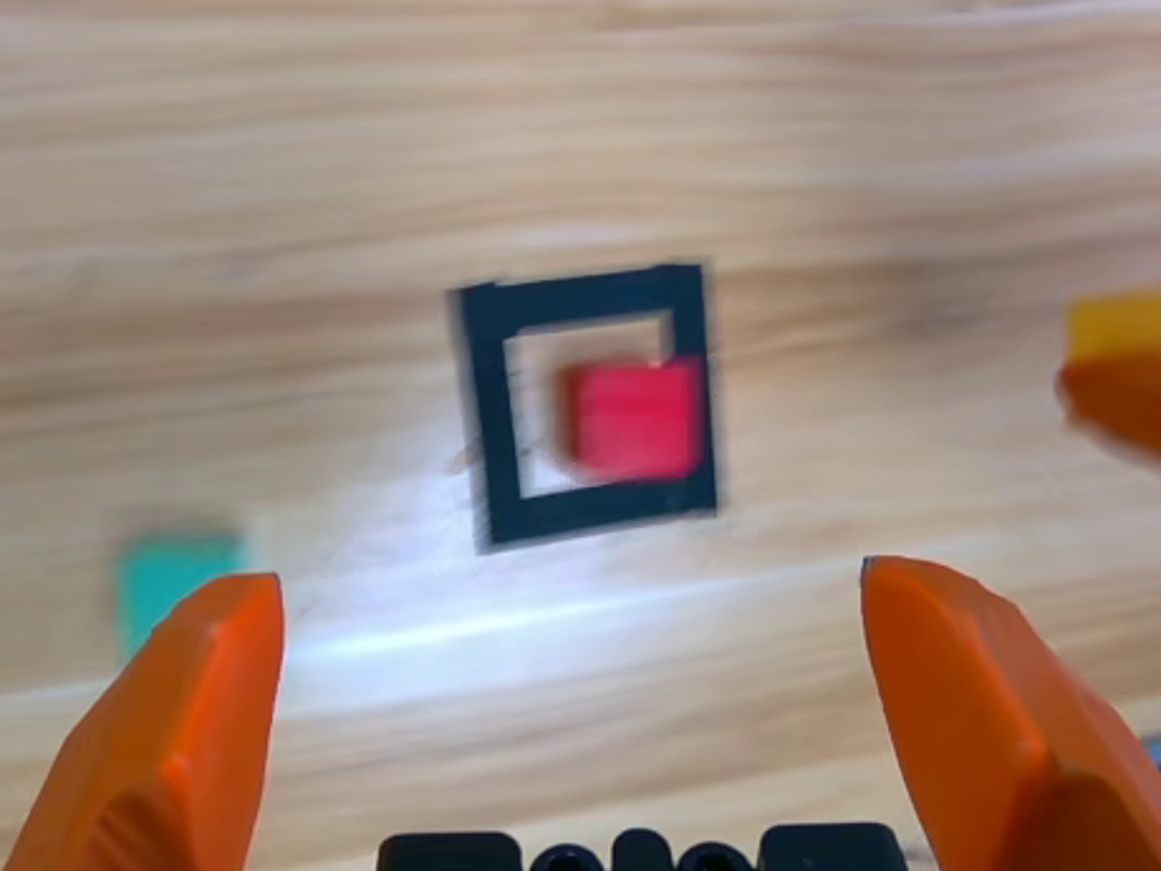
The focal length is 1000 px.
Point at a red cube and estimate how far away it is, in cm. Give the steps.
Pixel: (629, 412)
Edges: (567, 423), (698, 418)
Apparent span = sqrt((698 - 567)**2 + (423 - 418)**2) = 131 px
True span ~ 4.7 cm
Depth = focal length * true span / apparent span = 1000 * 4.7 / 131 = 35.9 cm
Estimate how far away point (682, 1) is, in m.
0.371
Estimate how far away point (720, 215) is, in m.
0.388
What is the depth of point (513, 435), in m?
0.390
